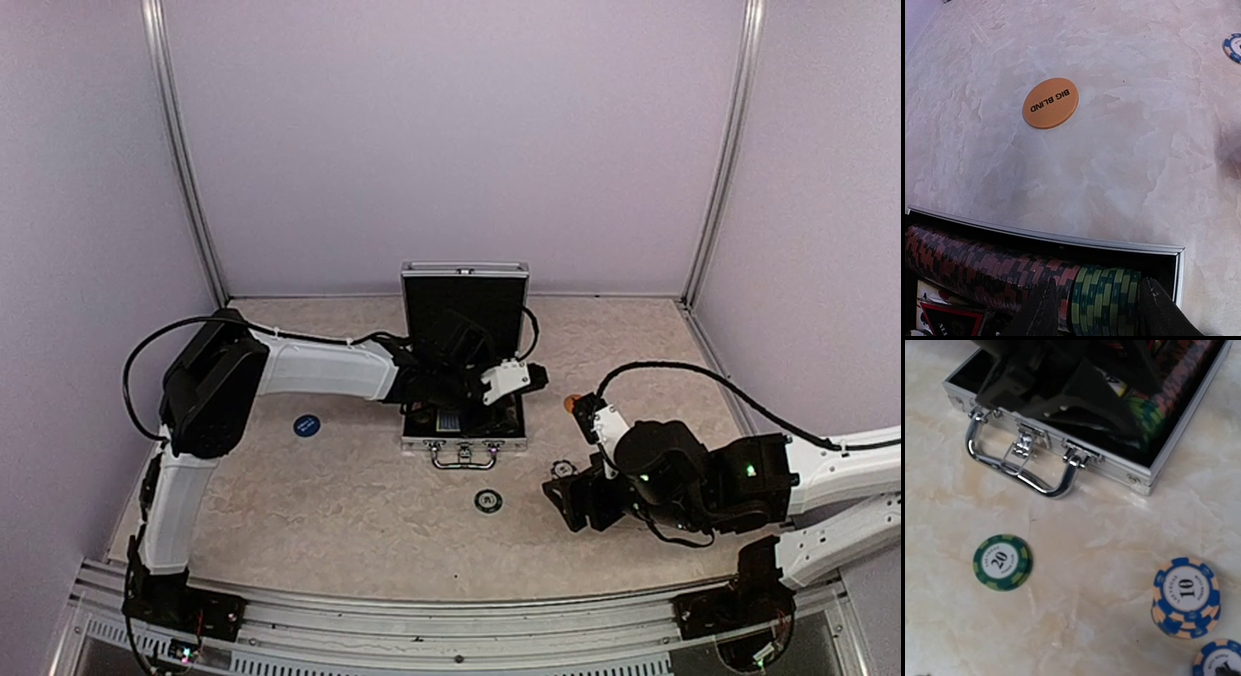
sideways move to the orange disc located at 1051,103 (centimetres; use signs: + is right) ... -4
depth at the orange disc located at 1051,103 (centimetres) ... 19
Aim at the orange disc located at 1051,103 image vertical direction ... up
